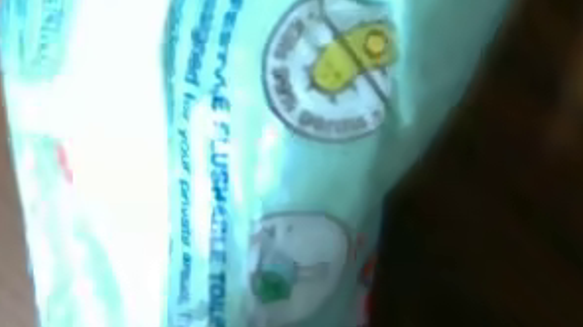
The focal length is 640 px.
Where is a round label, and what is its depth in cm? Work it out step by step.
Position in the image: (333, 38)
Endpoints: (264, 66), (390, 66)
Span in pixels = 390 - 264 = 126 px
Actual span: about 1.2 cm
Depth = focal length * actual span / span in pixels = 640 * 1.2 / 126 = 6.1 cm
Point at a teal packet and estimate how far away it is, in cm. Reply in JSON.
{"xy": [255, 2], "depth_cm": 6.2}
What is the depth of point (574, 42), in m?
0.077
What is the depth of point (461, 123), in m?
0.085
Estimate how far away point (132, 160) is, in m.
0.070
